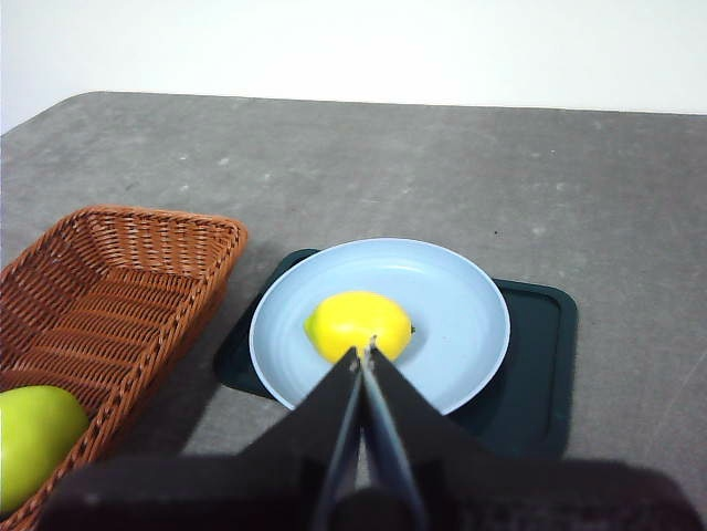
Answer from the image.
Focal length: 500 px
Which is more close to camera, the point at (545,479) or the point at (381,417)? point at (545,479)
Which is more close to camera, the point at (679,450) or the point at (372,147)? point at (679,450)
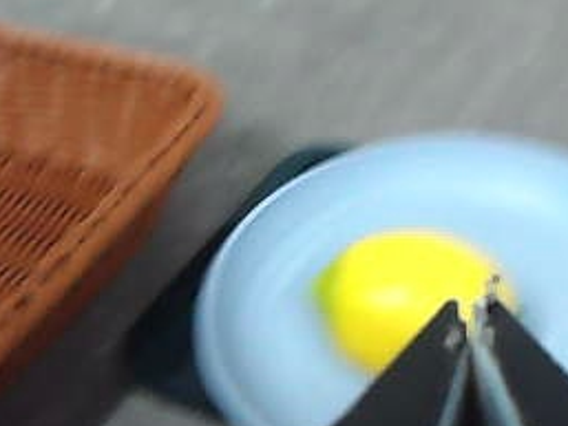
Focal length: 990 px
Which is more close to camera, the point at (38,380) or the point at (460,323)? point at (460,323)
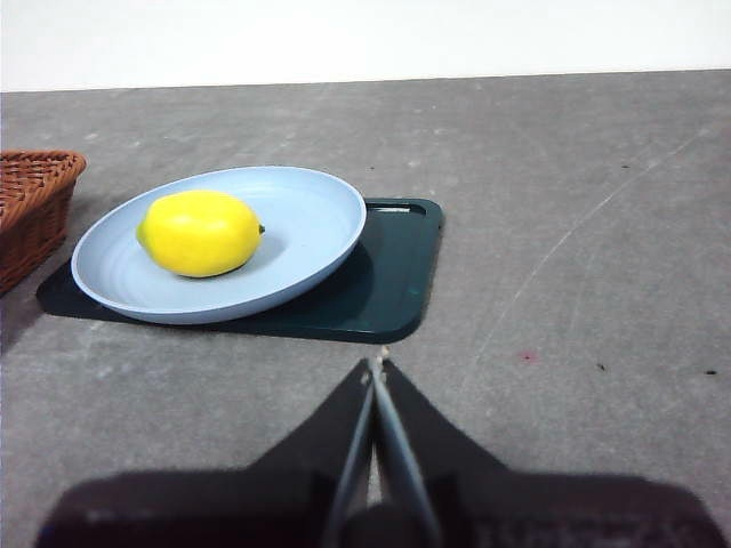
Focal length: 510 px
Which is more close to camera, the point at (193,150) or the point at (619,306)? point at (619,306)
